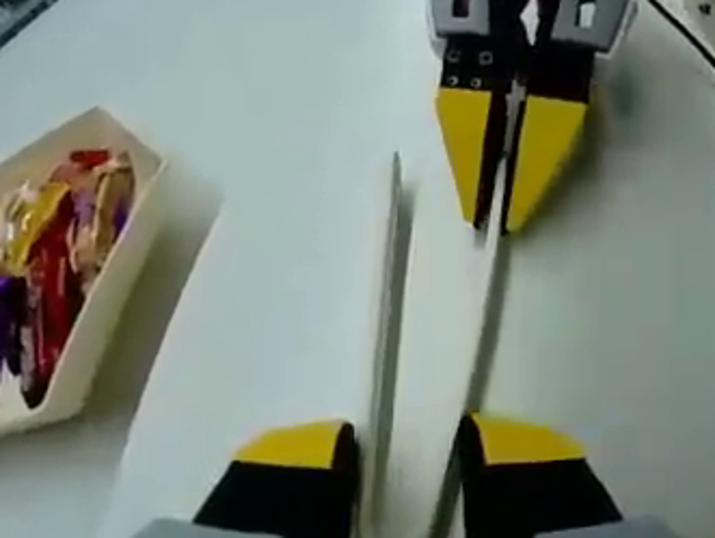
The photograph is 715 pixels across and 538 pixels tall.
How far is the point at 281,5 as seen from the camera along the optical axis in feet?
1.11

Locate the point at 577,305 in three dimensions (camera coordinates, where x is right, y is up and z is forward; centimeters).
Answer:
(7.2, -1.3, 13.8)

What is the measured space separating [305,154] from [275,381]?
11.0cm

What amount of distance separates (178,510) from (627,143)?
22.8cm

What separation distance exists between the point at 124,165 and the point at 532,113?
0.19 m

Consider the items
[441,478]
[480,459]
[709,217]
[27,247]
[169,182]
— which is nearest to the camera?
[480,459]

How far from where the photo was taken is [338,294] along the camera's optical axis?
0.16 meters

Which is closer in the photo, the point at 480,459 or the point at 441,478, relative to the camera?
the point at 480,459

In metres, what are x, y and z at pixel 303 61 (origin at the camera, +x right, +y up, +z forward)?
(-0.036, 0.129, 0.265)

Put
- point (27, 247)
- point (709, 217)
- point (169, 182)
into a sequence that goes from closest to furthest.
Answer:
point (709, 217)
point (27, 247)
point (169, 182)

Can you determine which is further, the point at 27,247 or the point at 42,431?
the point at 27,247

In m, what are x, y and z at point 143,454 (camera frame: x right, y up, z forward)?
(-0.077, -0.067, 0.141)

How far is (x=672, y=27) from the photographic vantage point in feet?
0.71

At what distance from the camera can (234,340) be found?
161mm

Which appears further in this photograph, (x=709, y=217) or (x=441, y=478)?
(x=709, y=217)

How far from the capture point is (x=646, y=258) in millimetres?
140

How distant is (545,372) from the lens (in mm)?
129

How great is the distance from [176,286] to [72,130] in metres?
0.14

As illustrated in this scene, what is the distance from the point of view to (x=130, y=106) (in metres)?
0.29

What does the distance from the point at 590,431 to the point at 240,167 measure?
188 mm

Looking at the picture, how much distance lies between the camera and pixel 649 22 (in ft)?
0.73

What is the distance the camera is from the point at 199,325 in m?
0.17

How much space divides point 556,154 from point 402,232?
0.209 feet
